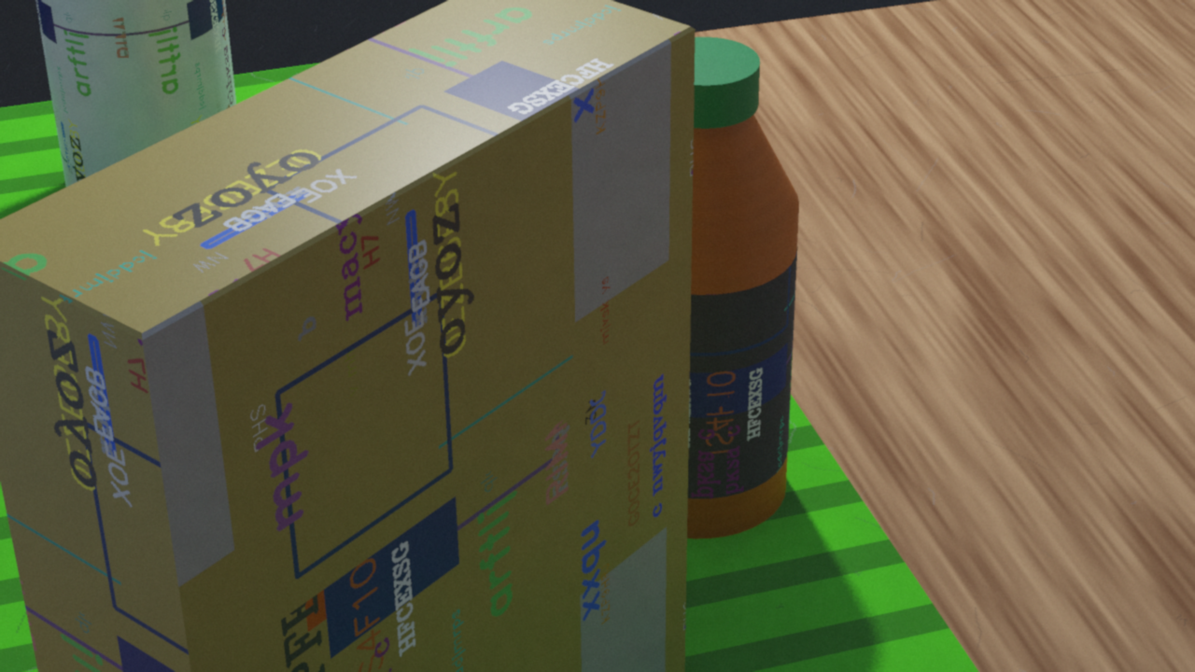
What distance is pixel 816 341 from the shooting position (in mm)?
741

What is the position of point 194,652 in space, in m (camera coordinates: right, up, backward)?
(-0.078, -0.062, -0.424)

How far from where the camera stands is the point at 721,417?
62.6cm

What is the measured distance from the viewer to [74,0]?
751mm

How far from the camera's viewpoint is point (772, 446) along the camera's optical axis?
2.111ft

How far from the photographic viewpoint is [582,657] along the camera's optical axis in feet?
1.788

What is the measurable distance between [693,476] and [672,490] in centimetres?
8.5

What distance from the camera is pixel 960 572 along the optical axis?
63.7cm

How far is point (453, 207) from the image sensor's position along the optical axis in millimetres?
441

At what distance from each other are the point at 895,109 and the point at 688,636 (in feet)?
1.103

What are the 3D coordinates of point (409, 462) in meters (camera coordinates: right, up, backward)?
(-0.040, -0.027, -0.459)

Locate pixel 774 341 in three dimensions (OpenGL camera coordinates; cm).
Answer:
(5.0, -0.1, -62.2)

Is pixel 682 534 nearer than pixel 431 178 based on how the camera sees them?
No

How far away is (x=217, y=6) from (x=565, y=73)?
34.1 cm

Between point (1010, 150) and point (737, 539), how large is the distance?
0.272 m

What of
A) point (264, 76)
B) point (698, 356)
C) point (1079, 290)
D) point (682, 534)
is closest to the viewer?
point (682, 534)

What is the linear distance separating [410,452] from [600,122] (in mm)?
82

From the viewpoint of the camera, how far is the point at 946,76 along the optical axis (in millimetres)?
908

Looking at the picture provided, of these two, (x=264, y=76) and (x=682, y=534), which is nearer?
(x=682, y=534)

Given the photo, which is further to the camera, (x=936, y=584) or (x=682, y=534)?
(x=936, y=584)

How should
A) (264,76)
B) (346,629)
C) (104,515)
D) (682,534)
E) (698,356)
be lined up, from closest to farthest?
1. (104,515)
2. (346,629)
3. (682,534)
4. (698,356)
5. (264,76)

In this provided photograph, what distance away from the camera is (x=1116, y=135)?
86.2 cm

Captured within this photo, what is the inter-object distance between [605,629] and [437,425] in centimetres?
10.9
